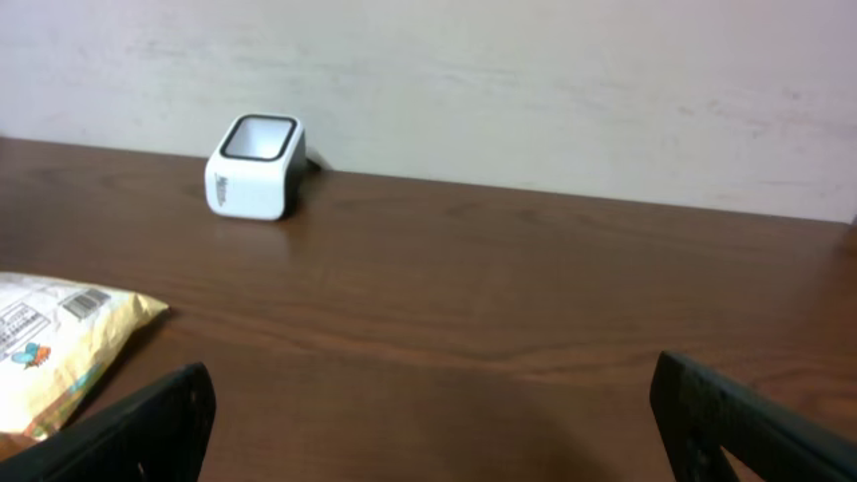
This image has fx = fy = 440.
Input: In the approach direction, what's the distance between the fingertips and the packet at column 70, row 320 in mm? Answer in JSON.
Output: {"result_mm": 147}
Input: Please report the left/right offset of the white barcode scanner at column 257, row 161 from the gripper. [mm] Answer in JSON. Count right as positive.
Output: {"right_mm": -179}
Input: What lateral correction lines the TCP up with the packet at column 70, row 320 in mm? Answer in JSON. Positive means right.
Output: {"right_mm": -220}
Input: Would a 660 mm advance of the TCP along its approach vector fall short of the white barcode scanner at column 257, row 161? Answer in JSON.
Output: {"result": false}
